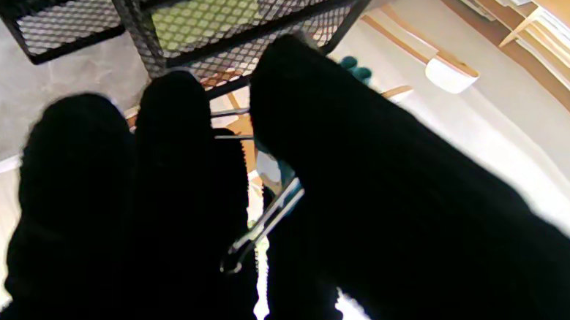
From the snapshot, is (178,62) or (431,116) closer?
(178,62)

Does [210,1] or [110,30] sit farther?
[110,30]

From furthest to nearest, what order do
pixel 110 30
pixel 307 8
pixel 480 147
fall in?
1. pixel 480 147
2. pixel 110 30
3. pixel 307 8

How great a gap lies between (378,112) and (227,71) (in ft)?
0.40

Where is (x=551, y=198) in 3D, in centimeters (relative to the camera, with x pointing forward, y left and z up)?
(41.4, -24.3, -3.5)

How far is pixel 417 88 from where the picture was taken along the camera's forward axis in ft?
1.50

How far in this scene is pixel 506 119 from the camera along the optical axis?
0.45m

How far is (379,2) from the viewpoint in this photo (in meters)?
0.49

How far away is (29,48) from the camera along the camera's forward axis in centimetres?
18.6

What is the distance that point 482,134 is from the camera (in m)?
0.44

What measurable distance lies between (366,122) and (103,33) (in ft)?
0.58

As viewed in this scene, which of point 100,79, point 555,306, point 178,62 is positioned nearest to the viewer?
point 555,306

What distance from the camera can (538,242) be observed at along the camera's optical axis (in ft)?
0.20

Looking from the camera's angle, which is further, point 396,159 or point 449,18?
point 449,18

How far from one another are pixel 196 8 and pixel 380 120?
0.12m

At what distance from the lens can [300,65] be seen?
0.08m

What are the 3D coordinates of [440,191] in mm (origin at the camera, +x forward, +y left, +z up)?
(66, -23, -5)

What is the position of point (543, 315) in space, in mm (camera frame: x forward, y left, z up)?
(58, -33, -20)

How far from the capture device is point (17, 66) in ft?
0.79

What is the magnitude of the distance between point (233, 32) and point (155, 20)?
0.106ft

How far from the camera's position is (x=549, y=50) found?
508 millimetres

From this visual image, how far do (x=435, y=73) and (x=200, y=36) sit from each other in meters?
0.37
